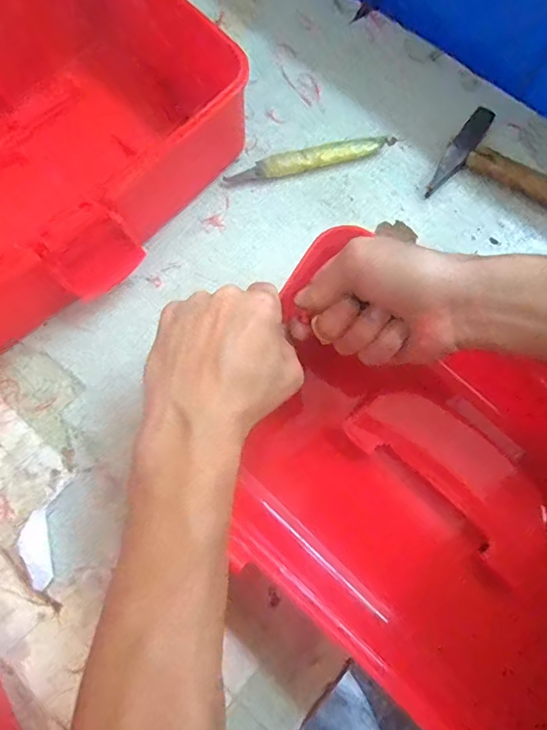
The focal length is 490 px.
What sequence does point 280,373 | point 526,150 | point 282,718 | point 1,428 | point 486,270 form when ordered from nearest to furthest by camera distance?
1. point 486,270
2. point 280,373
3. point 282,718
4. point 1,428
5. point 526,150

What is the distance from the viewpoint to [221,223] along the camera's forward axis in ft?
1.360

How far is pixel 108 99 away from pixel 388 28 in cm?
26.8

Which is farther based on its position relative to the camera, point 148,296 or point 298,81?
point 298,81

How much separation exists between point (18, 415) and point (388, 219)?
1.106 ft

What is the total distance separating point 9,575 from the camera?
0.355 m

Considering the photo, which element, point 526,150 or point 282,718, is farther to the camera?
point 526,150

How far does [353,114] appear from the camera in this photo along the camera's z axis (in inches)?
17.12

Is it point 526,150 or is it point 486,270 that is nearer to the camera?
point 486,270

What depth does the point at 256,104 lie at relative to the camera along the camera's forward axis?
437 mm

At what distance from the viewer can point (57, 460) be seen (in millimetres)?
373

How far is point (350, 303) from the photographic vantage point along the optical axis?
0.958 feet

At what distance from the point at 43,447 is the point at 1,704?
0.161 m

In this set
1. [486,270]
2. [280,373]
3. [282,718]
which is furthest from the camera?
[282,718]

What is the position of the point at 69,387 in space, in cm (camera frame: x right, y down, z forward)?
(-15.9, 1.7, 38.6)

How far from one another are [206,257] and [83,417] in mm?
160

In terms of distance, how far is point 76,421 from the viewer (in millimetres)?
379

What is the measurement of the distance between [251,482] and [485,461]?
0.172 m

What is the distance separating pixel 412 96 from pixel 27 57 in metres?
0.332

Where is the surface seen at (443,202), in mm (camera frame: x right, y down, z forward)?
(145, -139, 411)

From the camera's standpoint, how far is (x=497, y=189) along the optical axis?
0.405 meters

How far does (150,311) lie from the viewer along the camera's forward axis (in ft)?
1.308

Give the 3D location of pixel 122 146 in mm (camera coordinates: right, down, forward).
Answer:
(-129, -186, 416)
